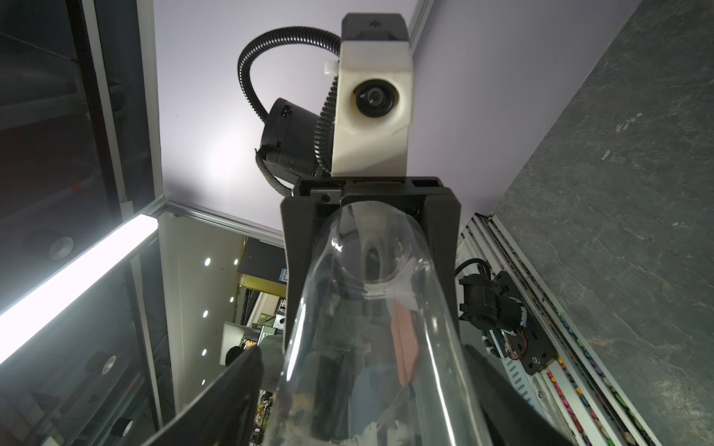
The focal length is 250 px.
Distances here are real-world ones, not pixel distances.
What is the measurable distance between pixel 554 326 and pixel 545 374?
0.267 ft

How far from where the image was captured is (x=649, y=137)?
393 millimetres

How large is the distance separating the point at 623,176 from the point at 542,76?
26.3 centimetres

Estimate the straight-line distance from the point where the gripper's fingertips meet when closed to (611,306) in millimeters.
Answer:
484

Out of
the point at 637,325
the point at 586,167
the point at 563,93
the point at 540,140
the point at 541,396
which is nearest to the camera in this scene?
the point at 637,325

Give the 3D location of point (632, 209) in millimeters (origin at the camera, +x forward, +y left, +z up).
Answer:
(388, -425, 10)

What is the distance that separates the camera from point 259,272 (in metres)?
0.920

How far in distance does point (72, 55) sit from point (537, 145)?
7.785ft

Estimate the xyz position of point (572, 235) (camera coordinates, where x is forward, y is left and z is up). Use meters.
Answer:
(0.467, -0.398, -0.032)

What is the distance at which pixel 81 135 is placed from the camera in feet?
5.252

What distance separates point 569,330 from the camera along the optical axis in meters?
0.434

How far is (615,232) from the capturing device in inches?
15.81

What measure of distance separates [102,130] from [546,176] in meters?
2.405

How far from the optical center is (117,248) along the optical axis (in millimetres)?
544

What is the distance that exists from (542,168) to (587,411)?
0.436m

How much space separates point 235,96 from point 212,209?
1.084ft

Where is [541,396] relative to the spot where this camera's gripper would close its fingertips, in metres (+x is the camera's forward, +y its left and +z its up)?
(0.343, -0.320, -0.244)

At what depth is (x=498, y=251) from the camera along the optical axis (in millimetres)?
634

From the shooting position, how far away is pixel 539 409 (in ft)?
1.431

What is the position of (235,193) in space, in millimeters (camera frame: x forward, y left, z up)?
(725, 357, 63)

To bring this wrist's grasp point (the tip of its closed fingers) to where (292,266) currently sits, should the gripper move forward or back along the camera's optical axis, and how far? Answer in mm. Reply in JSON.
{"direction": "forward", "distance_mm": 47}

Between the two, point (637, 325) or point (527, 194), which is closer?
point (637, 325)

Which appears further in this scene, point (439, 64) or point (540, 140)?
point (540, 140)

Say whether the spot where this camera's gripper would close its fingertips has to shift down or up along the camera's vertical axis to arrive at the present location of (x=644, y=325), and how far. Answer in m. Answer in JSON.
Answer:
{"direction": "down", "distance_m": 0.087}

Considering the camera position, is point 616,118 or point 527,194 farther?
point 527,194

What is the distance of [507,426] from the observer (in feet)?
0.233

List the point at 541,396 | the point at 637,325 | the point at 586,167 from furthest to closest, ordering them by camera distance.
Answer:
the point at 586,167, the point at 541,396, the point at 637,325
